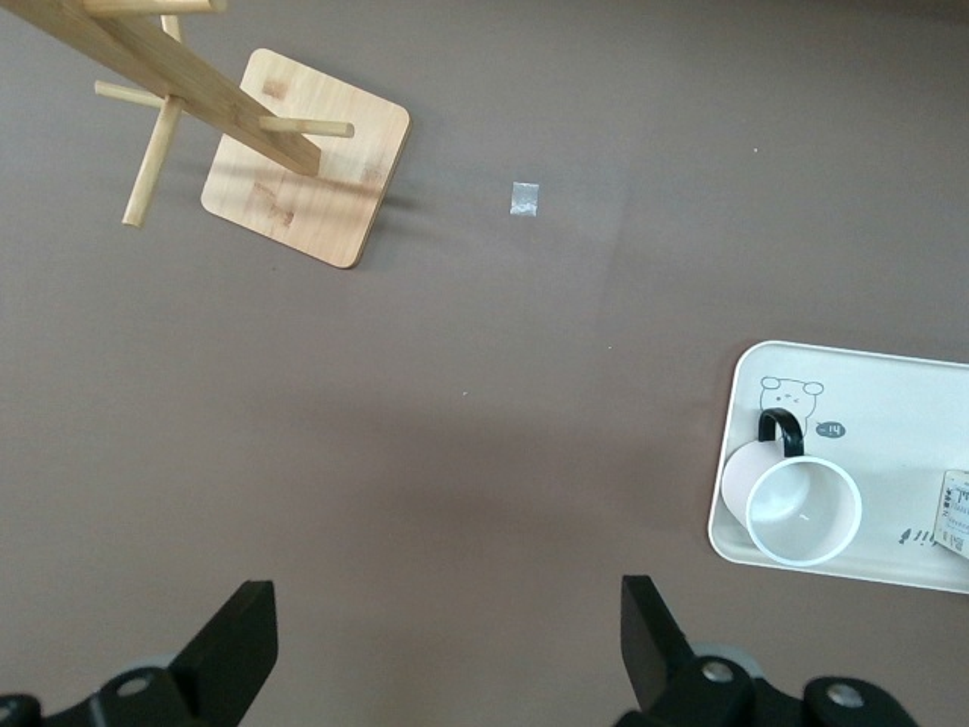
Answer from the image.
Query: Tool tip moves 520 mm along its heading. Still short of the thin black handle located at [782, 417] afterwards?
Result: no
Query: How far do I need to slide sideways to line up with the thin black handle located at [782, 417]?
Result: right: 261 mm
